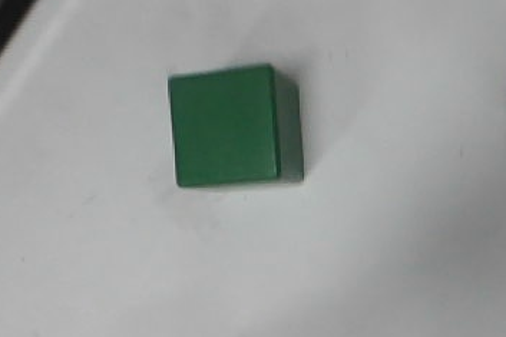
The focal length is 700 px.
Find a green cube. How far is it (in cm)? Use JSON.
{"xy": [234, 126], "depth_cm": 26.7}
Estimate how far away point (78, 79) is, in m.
0.349
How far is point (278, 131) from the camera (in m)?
0.266
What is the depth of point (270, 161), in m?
0.264
